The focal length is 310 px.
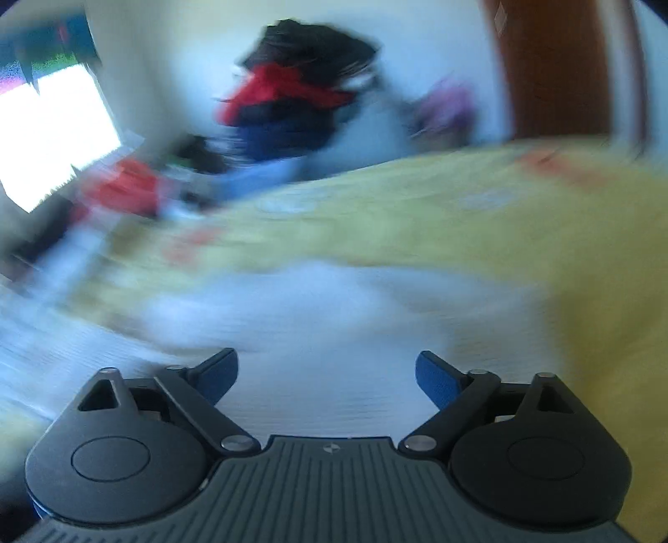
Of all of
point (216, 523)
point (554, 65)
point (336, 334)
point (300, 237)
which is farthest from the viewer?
point (554, 65)

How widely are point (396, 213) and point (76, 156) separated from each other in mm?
2477

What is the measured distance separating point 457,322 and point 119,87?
298.9cm

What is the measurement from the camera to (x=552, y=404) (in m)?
0.069

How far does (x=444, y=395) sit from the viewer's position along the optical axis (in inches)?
3.95

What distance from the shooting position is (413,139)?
156.5 centimetres

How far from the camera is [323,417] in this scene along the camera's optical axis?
17.1 centimetres

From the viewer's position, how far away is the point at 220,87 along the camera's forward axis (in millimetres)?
2046

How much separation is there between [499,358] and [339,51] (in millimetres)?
1877

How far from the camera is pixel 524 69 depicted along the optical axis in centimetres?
134.8

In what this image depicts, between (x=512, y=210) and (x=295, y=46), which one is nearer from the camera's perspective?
(x=512, y=210)

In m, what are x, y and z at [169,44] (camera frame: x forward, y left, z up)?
(1.843, 1.389, 2.024)

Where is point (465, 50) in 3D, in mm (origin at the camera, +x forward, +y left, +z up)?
(1431, -851, 1443)

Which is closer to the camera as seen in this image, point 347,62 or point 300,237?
point 300,237

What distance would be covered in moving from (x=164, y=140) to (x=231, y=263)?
8.728 feet

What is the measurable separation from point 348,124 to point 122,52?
7.506 ft

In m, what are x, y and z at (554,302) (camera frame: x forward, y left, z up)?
(0.192, -0.170, -0.018)

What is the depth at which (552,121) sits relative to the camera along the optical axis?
148.3cm

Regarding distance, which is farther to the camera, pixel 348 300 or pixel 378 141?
pixel 378 141

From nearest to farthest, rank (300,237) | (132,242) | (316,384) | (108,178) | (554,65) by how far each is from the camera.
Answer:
(316,384) < (300,237) < (132,242) < (108,178) < (554,65)

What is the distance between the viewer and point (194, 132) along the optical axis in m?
2.370

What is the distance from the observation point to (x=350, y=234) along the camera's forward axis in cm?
35.3

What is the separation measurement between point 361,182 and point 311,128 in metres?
1.108
